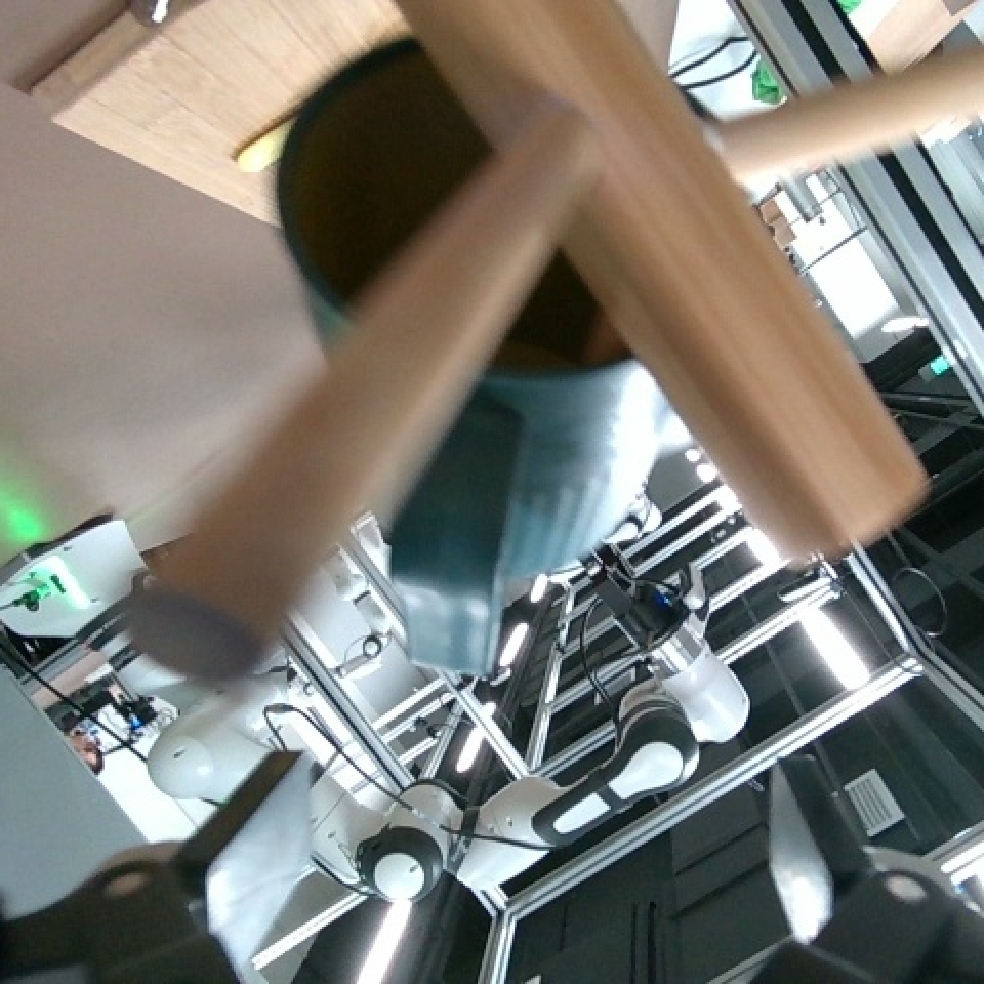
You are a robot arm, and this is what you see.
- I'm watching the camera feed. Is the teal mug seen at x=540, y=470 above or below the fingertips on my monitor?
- In the image, the teal mug seen at x=540, y=470 is above the fingertips.
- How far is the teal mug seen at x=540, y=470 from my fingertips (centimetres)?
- 7.1 centimetres from the fingertips.
